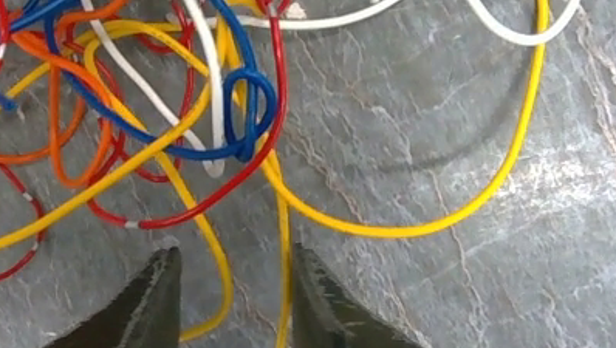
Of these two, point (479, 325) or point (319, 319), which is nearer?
point (319, 319)

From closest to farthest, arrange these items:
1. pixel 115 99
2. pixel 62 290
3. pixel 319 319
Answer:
pixel 319 319 → pixel 115 99 → pixel 62 290

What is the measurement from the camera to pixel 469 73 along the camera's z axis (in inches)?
5.90

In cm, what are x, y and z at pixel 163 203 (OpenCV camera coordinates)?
(-3.6, 0.7, 16.4)

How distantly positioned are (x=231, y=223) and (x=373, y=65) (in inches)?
2.00

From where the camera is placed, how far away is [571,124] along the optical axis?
0.492 feet

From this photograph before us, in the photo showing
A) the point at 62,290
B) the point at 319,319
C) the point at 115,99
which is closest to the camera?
the point at 319,319

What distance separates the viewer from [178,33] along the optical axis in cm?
15.0

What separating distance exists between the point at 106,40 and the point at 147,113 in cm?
2.1

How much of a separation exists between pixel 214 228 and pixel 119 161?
0.03m

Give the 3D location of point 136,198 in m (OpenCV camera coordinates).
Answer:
(-0.043, 0.006, 0.164)

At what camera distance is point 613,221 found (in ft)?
0.50

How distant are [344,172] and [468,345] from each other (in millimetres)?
51

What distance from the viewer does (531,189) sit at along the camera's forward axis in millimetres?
154

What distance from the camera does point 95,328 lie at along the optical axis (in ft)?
0.32

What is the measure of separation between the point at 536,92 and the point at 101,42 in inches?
3.79

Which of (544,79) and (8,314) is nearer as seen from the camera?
(544,79)

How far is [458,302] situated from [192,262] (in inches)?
2.57

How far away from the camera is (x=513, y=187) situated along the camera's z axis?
15.4 centimetres

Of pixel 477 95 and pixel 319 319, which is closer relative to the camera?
pixel 319 319

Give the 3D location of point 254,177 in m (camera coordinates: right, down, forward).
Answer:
(-0.013, 0.001, 0.160)

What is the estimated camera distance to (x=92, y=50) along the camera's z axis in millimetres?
145

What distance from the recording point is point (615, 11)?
0.14 meters
